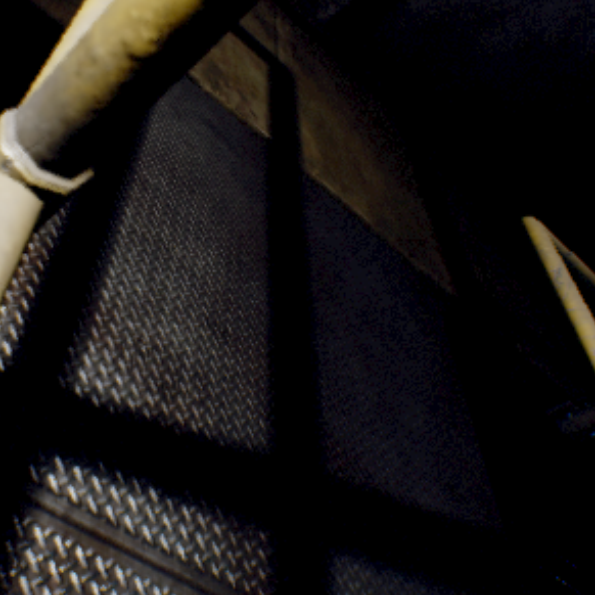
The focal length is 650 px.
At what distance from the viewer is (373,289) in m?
1.46

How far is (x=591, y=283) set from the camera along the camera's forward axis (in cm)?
173

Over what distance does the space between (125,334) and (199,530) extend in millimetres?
229

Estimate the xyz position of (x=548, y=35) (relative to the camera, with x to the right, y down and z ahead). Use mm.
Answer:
(1016, -1087, 2721)

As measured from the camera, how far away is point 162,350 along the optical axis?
2.79ft

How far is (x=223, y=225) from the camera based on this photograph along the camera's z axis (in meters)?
1.12

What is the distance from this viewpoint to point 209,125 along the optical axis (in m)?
1.27

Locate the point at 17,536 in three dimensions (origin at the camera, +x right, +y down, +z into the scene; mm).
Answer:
(-248, 204, 594)

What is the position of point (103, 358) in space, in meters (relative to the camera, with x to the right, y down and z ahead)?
(-0.23, 0.07, 0.76)

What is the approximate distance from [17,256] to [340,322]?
0.94 meters

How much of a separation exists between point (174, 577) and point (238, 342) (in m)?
0.35

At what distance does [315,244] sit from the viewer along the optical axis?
1361 mm

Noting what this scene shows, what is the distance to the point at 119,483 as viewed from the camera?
2.32 ft

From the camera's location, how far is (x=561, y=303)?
4.77 ft

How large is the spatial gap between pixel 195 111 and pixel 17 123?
0.93 meters

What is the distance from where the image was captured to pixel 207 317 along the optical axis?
0.96 meters
